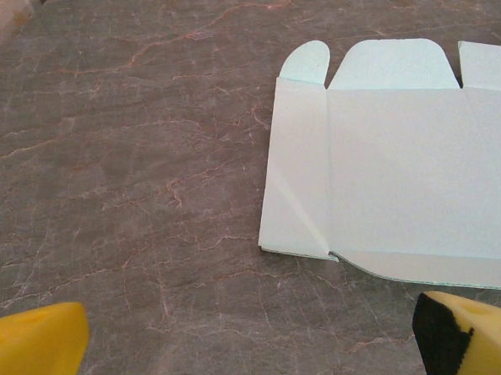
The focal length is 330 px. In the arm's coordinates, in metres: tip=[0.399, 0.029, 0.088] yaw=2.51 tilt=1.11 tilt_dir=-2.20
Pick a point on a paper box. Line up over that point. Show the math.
Paper box: at (401, 178)
Spot straight below the gripper: (253, 362)
Offset right in the picture ~ 0.096 m
Offset up in the picture ~ 0.104 m
Picture right, in the arm's axes = (cos(yaw), sin(yaw)) = (cos(2.51), sin(2.51)) = (-0.807, 0.590)
Picture up, in the arm's axes = (-sin(yaw), cos(yaw)) = (-0.590, -0.807)
Move = offset right * picture right + offset up * picture up = 0.096 * (-0.807, 0.590) + 0.104 * (-0.590, -0.807) = (-0.139, -0.027) m
Target = tip + move = (0.399, 0.029) + (-0.139, -0.027) = (0.260, 0.002) m
Distance to move = sqrt((-0.139)**2 + (-0.027)**2) = 0.142 m
Lined up already (within 0.02 m)? 0.142 >= 0.02, so no
